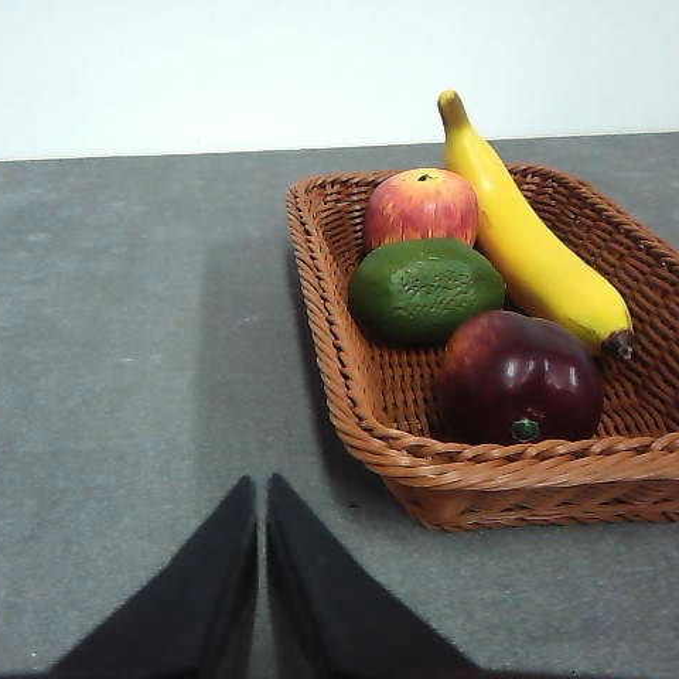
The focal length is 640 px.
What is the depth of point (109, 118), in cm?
67.6
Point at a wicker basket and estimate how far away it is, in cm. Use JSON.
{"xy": [466, 474], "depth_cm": 20.8}
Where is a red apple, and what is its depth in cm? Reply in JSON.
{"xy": [422, 205], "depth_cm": 37.0}
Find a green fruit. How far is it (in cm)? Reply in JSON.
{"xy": [426, 289], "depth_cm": 32.7}
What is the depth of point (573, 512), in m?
0.253
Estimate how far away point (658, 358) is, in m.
0.314
